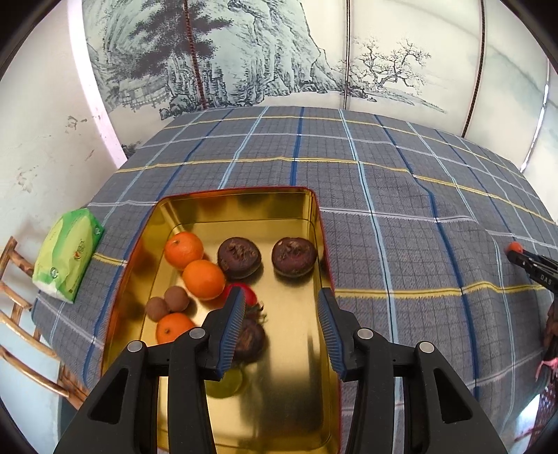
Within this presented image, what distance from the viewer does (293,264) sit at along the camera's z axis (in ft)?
0.623

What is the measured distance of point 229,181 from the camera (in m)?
0.309

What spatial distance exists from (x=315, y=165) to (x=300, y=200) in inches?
5.14

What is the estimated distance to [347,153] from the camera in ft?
1.152

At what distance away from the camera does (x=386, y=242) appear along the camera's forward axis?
22.5cm

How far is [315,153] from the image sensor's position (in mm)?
352

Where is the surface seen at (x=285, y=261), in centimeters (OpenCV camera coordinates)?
(0.5, 2.2, 19.2)

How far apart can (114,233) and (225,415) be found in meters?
0.288

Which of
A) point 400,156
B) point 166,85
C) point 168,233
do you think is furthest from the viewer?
point 166,85

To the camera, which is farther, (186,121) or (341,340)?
(186,121)

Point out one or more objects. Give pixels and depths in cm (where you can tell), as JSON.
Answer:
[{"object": "wooden chair", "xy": [21, 335]}, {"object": "red fruit", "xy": [247, 293]}, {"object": "green tissue pack", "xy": [68, 255]}, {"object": "painted screen", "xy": [261, 59], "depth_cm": 50.7}, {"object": "gold tin", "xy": [240, 206], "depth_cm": 23.3}]

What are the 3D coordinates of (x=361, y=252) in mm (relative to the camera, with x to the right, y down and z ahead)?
(88, 17, 219)

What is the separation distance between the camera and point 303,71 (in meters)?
0.535

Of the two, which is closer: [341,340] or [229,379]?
[341,340]

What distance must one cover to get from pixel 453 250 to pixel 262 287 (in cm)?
24.0

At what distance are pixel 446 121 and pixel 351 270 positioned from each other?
0.774 metres

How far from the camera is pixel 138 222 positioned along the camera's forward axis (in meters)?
0.267

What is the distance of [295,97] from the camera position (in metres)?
0.611
